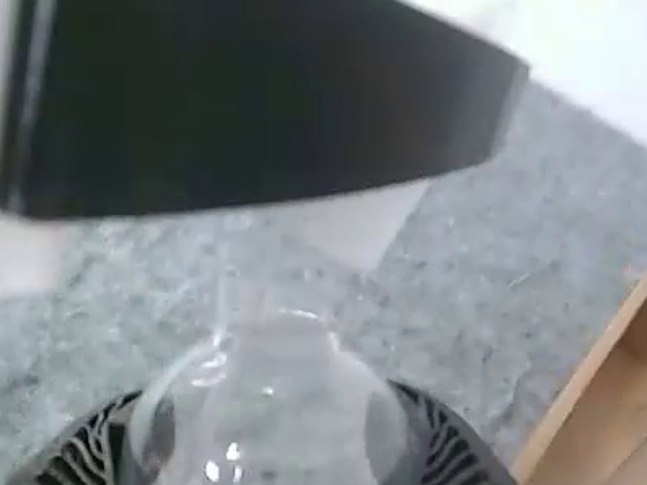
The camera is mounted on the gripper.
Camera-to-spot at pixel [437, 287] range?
The depth is 0.325 m.
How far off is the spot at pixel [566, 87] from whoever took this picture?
Estimated at 0.470 m.
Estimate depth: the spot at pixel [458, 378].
The camera is 0.292 m from the spot at pixel [458, 378].
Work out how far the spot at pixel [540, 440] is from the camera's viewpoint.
Roughly 0.219 m from the viewpoint.
